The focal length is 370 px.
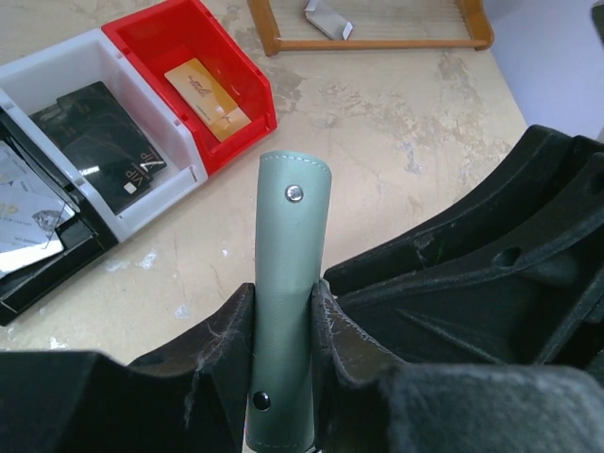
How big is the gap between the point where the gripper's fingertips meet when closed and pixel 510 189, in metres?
0.10

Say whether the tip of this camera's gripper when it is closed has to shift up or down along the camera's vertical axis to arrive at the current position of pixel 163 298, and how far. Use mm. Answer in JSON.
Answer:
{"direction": "down", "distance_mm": 53}

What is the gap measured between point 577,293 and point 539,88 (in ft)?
2.73

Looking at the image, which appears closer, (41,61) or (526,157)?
(526,157)

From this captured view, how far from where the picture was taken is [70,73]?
38.1 cm

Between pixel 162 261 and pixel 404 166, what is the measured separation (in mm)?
399

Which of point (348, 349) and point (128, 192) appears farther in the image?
point (128, 192)

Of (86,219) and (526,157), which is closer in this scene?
(526,157)

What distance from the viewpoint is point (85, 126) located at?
0.40 metres

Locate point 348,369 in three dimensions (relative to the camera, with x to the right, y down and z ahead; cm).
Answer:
(0.8, 2.7, 7.1)

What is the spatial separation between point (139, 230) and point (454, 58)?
26.25 inches

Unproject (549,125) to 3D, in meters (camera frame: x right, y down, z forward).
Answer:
(0.517, -0.223, 0.773)

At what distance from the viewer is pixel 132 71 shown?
1.240 feet

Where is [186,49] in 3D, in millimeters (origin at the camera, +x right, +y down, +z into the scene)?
(-161, -241, 486)

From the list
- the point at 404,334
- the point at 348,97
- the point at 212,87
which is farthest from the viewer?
the point at 348,97

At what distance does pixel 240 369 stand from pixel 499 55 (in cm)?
94.2

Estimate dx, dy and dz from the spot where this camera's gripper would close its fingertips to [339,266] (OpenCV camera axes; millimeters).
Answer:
(24, -7, 27)

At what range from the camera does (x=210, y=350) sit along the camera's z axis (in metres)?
0.08

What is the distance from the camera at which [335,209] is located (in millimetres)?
529

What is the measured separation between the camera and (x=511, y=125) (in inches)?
29.40

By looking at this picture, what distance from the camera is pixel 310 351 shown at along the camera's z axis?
0.13m

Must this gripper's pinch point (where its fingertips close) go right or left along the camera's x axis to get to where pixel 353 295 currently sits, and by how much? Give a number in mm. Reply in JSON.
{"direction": "right", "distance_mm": 27}

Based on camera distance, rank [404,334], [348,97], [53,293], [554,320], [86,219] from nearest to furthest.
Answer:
[554,320], [404,334], [86,219], [53,293], [348,97]

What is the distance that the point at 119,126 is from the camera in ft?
1.37

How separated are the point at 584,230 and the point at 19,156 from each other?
1.541ft

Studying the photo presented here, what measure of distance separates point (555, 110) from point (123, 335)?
2.879ft

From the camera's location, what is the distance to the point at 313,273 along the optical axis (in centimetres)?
13.4
